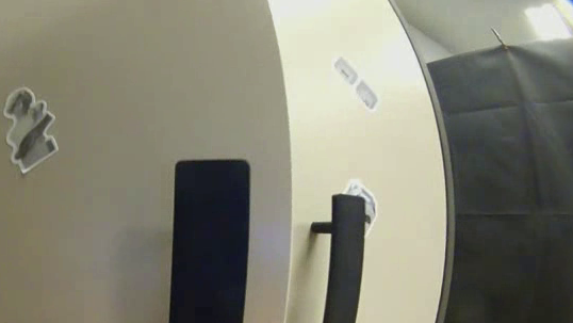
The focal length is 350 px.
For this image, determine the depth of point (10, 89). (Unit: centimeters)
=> The camera is 16.7cm from point (10, 89).
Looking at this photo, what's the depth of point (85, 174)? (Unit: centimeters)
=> Around 15.0cm.
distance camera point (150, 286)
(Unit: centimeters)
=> It's about 13.5cm away.
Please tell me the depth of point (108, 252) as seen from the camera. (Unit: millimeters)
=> Looks like 139mm.
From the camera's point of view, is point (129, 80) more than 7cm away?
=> yes
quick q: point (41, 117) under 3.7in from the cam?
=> no
